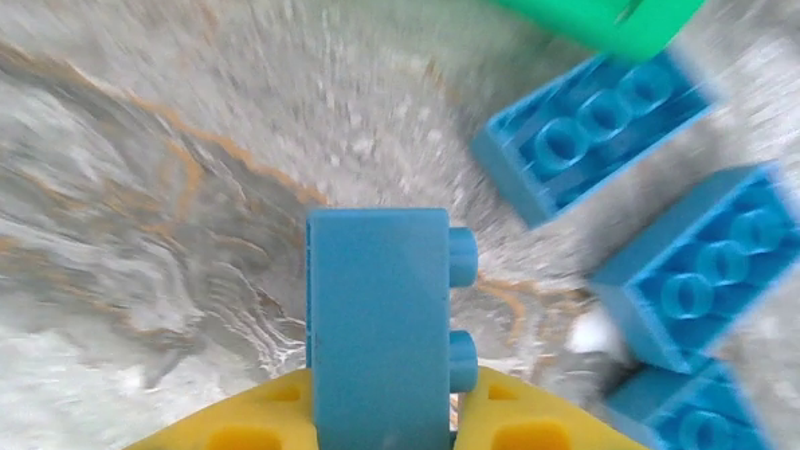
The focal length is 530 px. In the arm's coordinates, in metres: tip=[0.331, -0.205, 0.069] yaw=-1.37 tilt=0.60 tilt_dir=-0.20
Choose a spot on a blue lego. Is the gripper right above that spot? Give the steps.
Blue lego: at (379, 300)
Where the gripper would land: (331, 349)
Error right in the picture: about -0.008 m (measured in the arm's xy plane; from this camera angle, the point appears right of the landing spot)
Error up in the picture: about 0.021 m
Picture right, in the arm's axes = (cos(yaw), sin(yaw)) = (cos(-1.37), sin(-1.37)) = (0.199, -0.980)
Picture up, in the arm's axes = (-sin(yaw), cos(yaw)) = (0.980, 0.199)
Move = error right * picture right + error up * picture up = -0.008 * (0.199, -0.980) + 0.021 * (0.980, 0.199) = (0.019, 0.012) m
Target = tip + move = (0.331, -0.205) + (0.019, 0.012) = (0.350, -0.193) m
Distance to move = sqrt(0.019^2 + 0.012^2) = 0.022 m
Lined up (within 0.02 m)? 0.022 >= 0.02, so no
